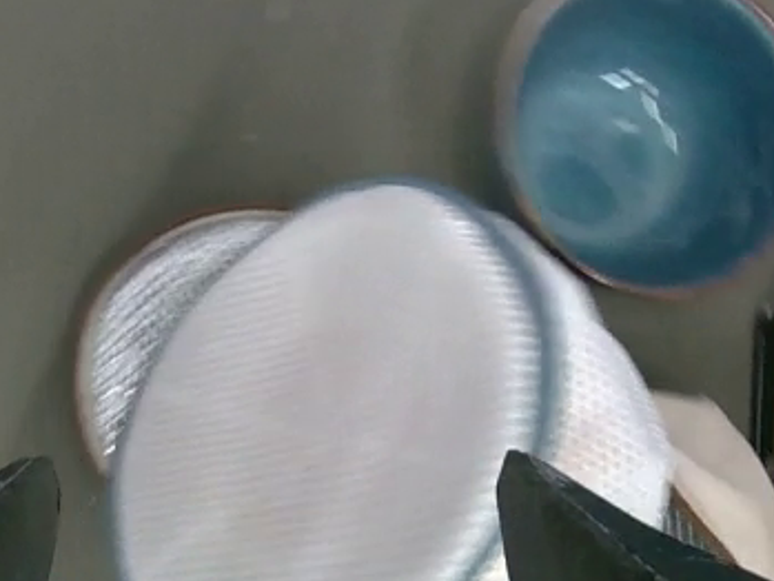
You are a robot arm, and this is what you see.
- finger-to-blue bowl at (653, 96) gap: 13.4 in
